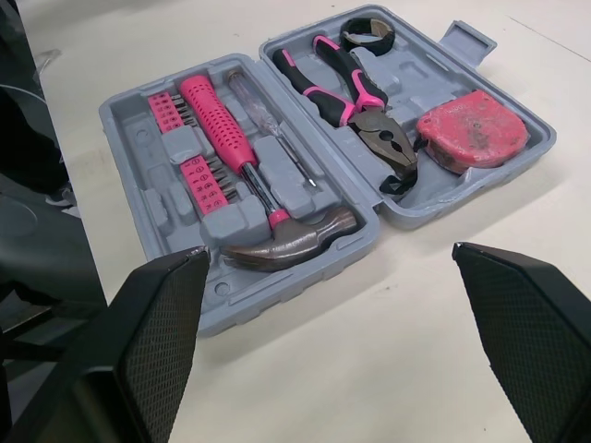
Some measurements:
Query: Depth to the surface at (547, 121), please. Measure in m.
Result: Approximately 0.26 m.
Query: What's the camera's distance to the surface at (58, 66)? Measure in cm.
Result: Roughly 33 cm from the viewpoint.
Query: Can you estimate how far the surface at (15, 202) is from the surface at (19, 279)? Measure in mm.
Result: Best guess: 75 mm.
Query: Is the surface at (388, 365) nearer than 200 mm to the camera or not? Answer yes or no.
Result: yes
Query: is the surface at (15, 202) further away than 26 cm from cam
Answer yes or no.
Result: yes
